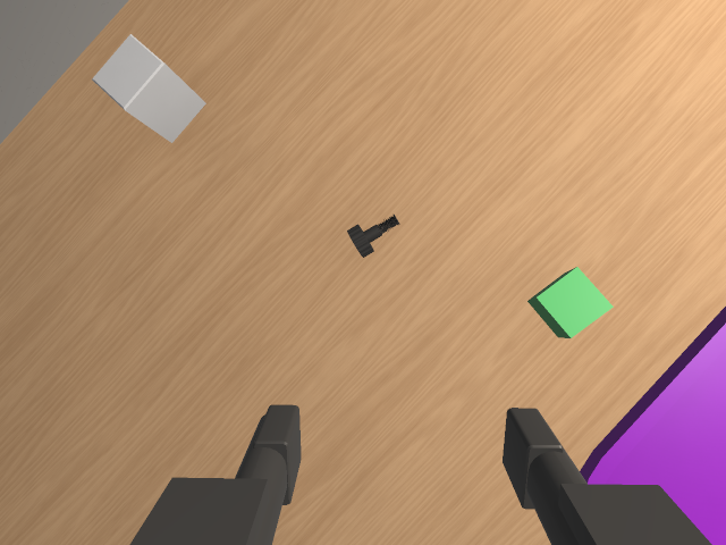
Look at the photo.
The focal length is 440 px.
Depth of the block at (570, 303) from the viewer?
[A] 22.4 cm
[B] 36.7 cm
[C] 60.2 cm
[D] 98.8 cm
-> A
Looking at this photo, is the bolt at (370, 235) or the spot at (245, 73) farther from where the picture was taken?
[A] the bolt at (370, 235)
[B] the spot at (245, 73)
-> B
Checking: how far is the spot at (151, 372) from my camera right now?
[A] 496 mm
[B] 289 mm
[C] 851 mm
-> B
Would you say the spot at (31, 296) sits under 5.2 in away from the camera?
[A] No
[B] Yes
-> A
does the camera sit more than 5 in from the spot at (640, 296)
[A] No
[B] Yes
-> B
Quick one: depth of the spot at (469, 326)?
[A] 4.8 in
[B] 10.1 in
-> B
